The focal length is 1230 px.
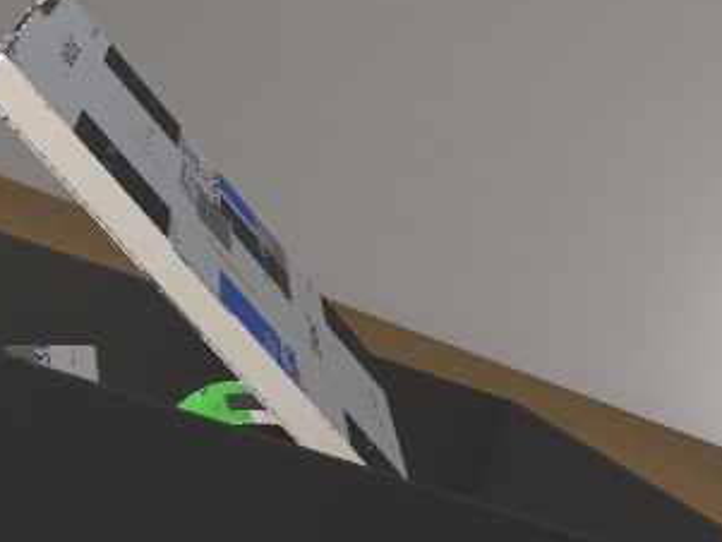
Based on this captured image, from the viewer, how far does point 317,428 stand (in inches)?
17.75

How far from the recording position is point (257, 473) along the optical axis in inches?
12.86

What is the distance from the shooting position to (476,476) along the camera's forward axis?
2.459 feet

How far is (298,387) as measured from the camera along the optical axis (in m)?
0.44

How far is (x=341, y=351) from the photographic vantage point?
0.55 m

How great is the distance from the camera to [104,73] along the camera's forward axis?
497 millimetres

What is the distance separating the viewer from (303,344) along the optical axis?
0.49 m

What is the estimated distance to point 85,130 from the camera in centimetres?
41.6

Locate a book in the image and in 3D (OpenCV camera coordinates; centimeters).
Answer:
[188,231], at (-6.3, -1.4, 45.0)
